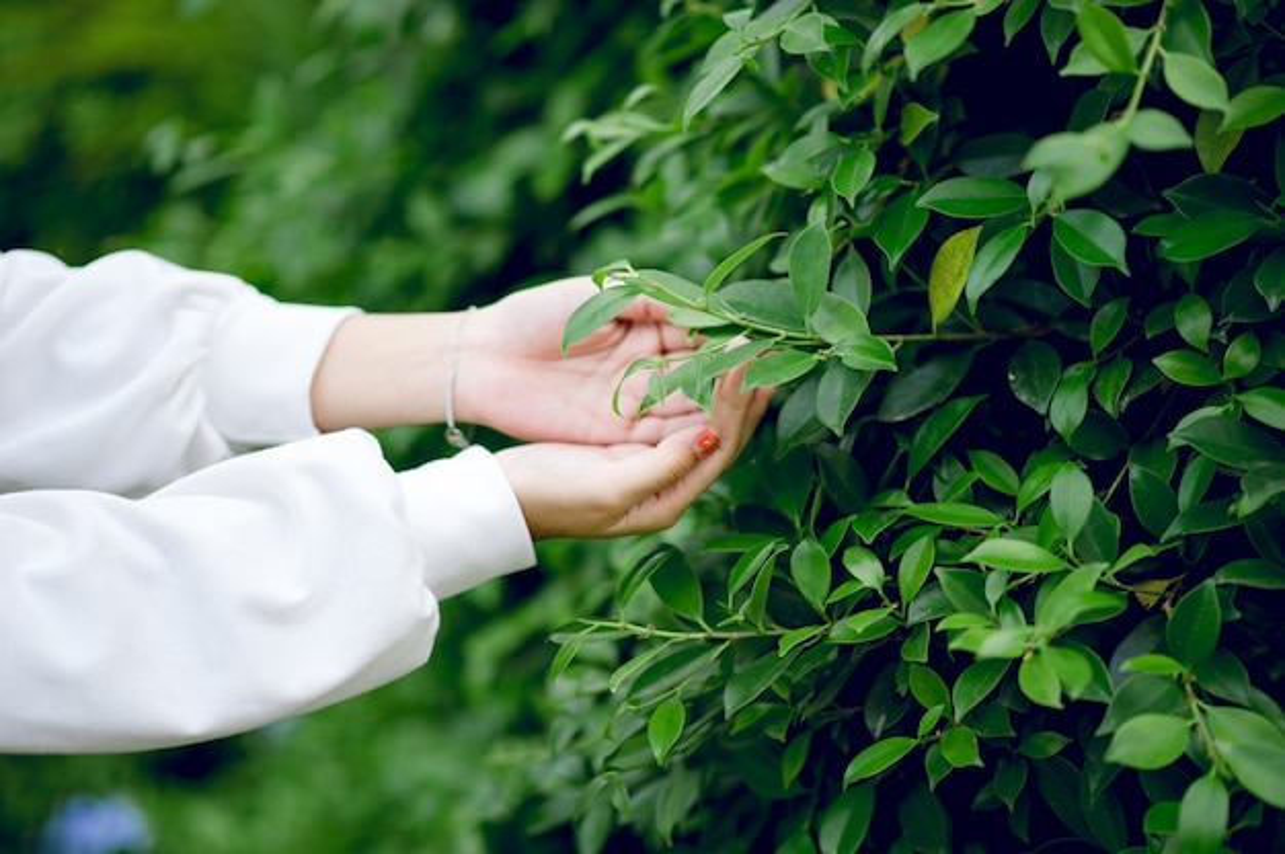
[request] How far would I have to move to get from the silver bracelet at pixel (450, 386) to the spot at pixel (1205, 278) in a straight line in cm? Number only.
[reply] 39.2
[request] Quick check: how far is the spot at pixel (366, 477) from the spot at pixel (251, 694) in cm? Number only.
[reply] 10.2
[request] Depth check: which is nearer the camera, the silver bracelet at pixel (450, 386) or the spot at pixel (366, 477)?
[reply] spot at pixel (366, 477)
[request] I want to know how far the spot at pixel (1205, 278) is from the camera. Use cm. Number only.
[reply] 86.1
